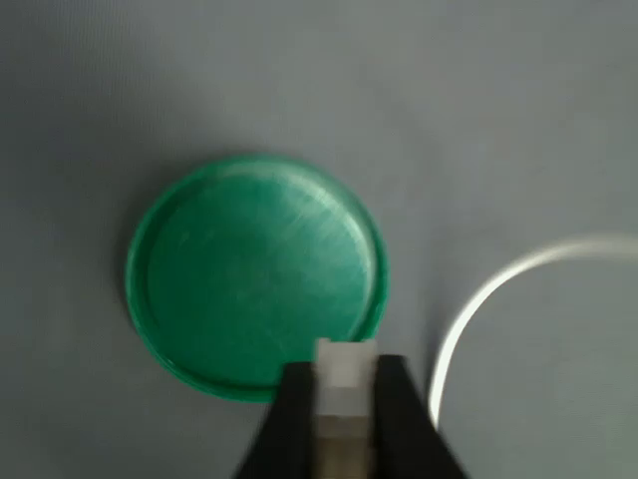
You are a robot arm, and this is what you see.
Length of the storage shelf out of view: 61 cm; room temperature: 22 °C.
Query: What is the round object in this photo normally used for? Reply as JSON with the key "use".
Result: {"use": "closing or covering the top of a container"}
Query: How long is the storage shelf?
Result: 61 cm
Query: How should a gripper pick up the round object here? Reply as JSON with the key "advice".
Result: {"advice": "Grip it gently by its raised rim, keeping the jaws low to the surface, and avoid squeezing hard enough to bend it."}
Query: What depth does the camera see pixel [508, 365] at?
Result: It's 8.9 in away.
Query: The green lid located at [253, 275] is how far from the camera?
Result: That's 8.1 in.
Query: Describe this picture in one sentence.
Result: A round green plastic lid with a raised rim lies on a plain grey surface beside a curved white strand, with part of a gripper at the bottom edge.
